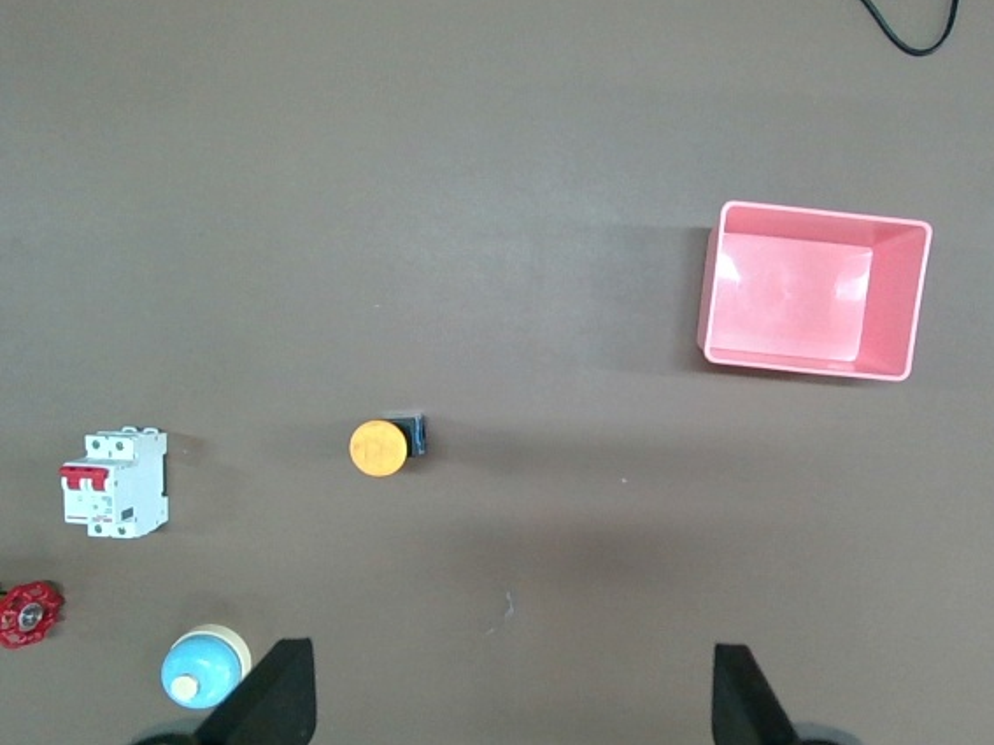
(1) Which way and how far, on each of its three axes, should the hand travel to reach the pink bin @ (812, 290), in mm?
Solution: 206 to the right; 114 up; 376 forward
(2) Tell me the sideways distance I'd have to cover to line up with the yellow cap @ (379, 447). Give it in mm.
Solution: 113 to the left
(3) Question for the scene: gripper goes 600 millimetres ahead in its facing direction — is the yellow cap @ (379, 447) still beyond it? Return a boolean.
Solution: False
